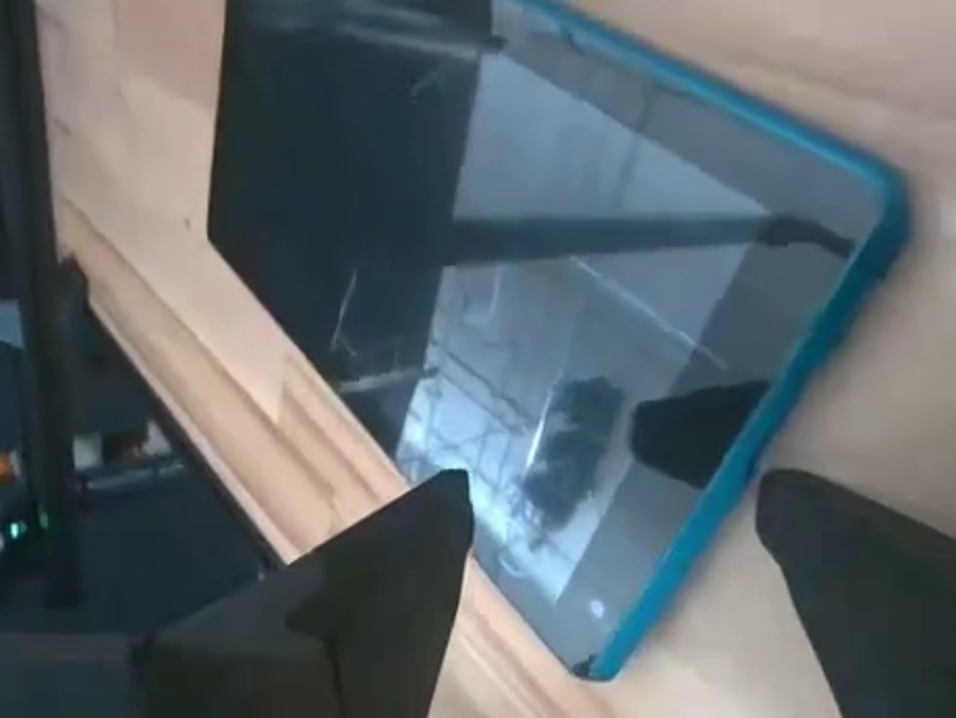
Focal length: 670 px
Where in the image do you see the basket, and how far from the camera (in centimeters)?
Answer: This photo doesn't show any basket.
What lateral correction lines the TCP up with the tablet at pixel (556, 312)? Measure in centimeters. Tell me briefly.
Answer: Close to 1.1 centimetres left.
